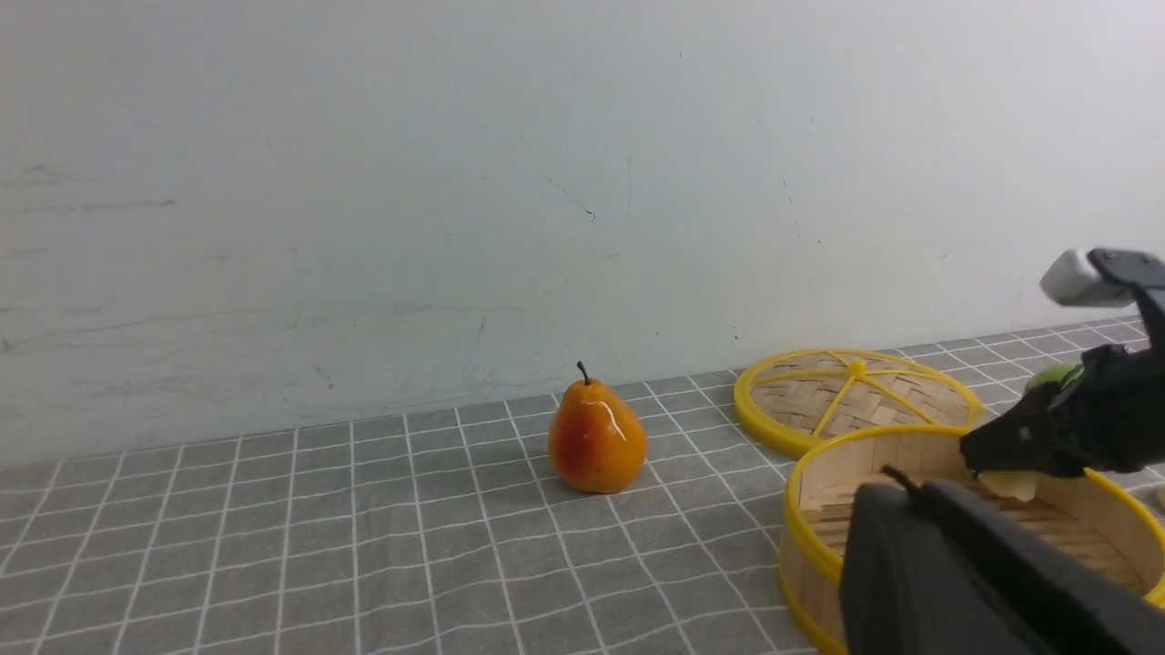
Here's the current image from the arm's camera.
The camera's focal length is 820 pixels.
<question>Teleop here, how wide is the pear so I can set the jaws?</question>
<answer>Around 78 millimeters.</answer>
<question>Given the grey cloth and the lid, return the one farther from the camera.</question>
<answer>The lid.</answer>
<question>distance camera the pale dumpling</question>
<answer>Around 482 millimeters.</answer>
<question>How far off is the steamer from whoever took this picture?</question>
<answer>Around 476 millimeters.</answer>
